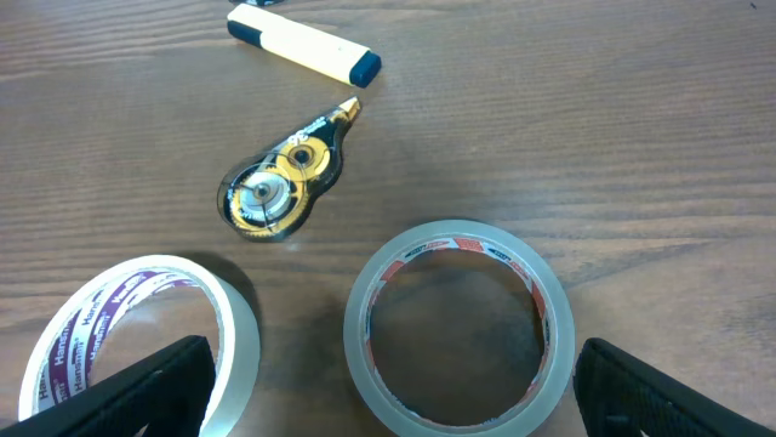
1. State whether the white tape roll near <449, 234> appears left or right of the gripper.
My answer: right.
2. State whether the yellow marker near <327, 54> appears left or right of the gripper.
My answer: left.
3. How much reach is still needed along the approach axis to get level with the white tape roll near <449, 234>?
The white tape roll near <449, 234>: 8.8cm.
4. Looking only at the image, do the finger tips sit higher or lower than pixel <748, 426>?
In the image, the finger tips appear higher than pixel <748, 426>.
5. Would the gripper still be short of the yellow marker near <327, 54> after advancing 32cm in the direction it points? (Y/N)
N
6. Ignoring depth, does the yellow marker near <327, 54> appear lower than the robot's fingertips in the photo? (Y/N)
N.
